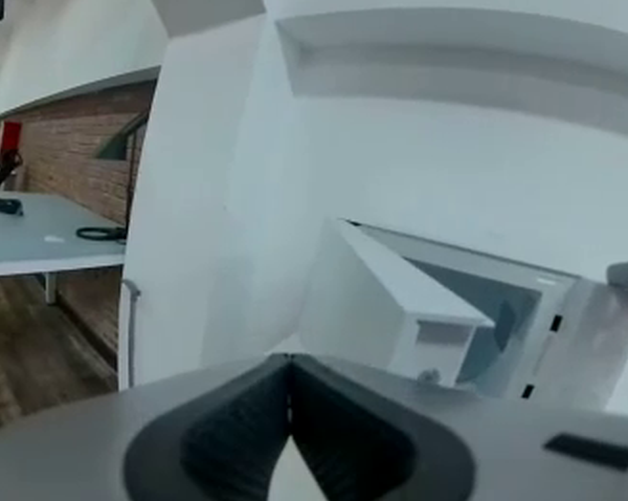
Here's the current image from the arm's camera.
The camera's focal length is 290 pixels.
the point at (169, 197) depth from viewpoint	721 millimetres
distant one of the point at (477, 173), the point at (284, 270)	The point at (284, 270)
Euclidean the point at (496, 241)–the point at (477, 173)	159 millimetres
the point at (110, 201) vs the point at (496, 241) farther	The point at (110, 201)
the point at (427, 222) camera range	649 millimetres
the point at (372, 174) distance from lens	689 millimetres
